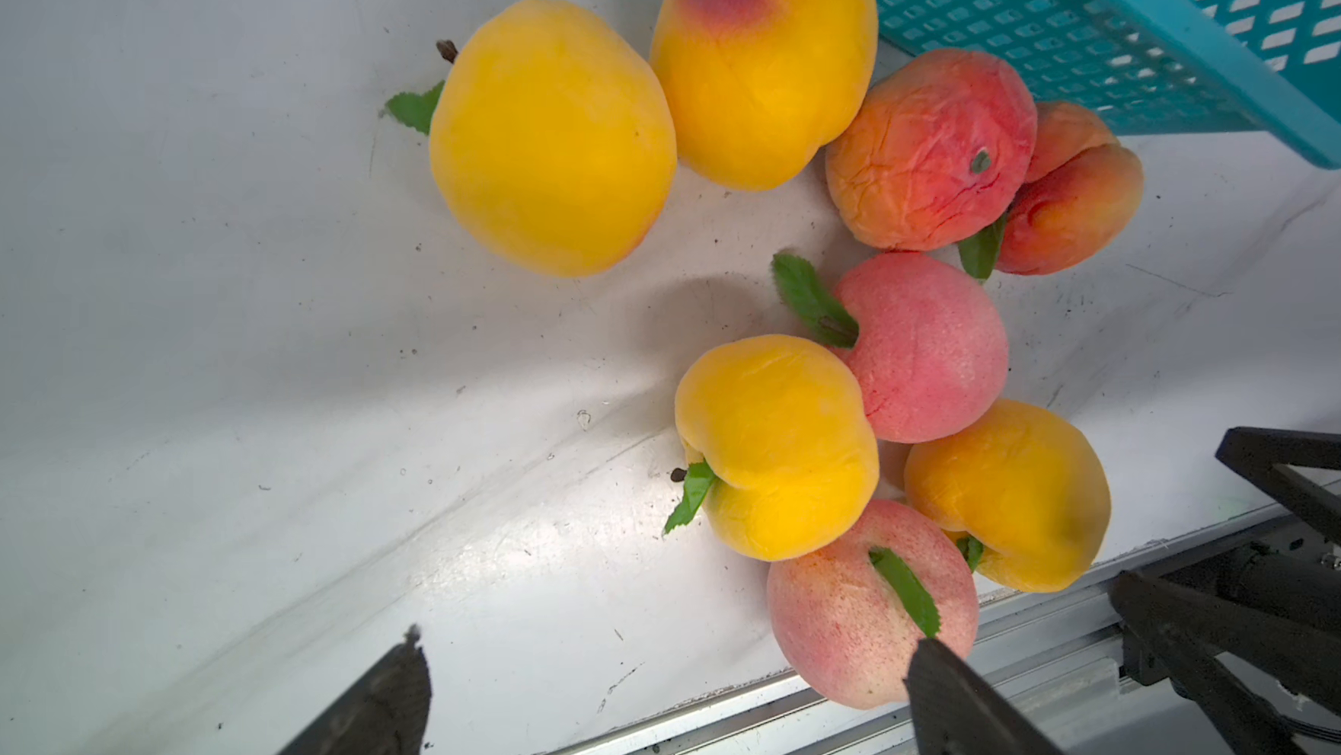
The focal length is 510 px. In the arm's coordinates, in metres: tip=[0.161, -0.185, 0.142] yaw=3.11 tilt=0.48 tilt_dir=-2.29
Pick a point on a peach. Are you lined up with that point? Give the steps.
Peach: pixel (847, 634)
Where the gripper would land: (555, 468)
Gap right in the picture ~ 0.092 m
Gap up in the picture ~ -0.046 m
Picture right, in the arm's axes = (cos(yaw), sin(yaw)) = (cos(3.11), sin(3.11)) = (-1.000, 0.032)
Picture up, in the arm's axes = (-sin(yaw), cos(yaw)) = (-0.032, -1.000)
Move = gap right * picture right + gap up * picture up = 0.092 * (-1.000, 0.032) + (-0.046) * (-0.032, -1.000) = (-0.091, 0.049) m
Target = tip + move = (0.161, -0.185) + (-0.091, 0.049) = (0.070, -0.136) m
Length of the move = sqrt((-0.091)**2 + 0.049**2) = 0.103 m
Lined up (within 0.02 m)? 0.103 >= 0.02, so no
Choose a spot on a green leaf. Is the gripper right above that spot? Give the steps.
Green leaf: pixel (807, 298)
Where the gripper would land: (555, 468)
Gap right in the picture ~ 0.108 m
Gap up in the picture ~ 0.065 m
Picture right, in the arm's axes = (cos(yaw), sin(yaw)) = (cos(3.11), sin(3.11)) = (-1.000, 0.032)
Picture up, in the arm's axes = (-sin(yaw), cos(yaw)) = (-0.032, -1.000)
Move = gap right * picture right + gap up * picture up = 0.108 * (-1.000, 0.032) + 0.065 * (-0.032, -1.000) = (-0.110, -0.062) m
Target = tip + move = (0.161, -0.185) + (-0.110, -0.062) = (0.051, -0.247) m
Length of the move = sqrt((-0.110)**2 + (-0.062)**2) = 0.126 m
Lined up (within 0.02 m)? 0.126 >= 0.02, so no
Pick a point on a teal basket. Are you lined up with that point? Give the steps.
Teal basket: pixel (1188, 21)
Where the gripper would land: (555, 468)
Gap right in the picture ~ 0.172 m
Gap up in the picture ~ 0.138 m
Picture right, in the arm's axes = (cos(yaw), sin(yaw)) = (cos(3.11), sin(3.11)) = (-1.000, 0.032)
Picture up, in the arm's axes = (-sin(yaw), cos(yaw)) = (-0.032, -1.000)
Move = gap right * picture right + gap up * picture up = 0.172 * (-1.000, 0.032) + 0.138 * (-0.032, -1.000) = (-0.176, -0.132) m
Target = tip + move = (0.161, -0.185) + (-0.176, -0.132) = (-0.015, -0.317) m
Length of the move = sqrt((-0.176)**2 + (-0.132)**2) = 0.220 m
Lined up (within 0.02 m)? 0.220 >= 0.02, so no
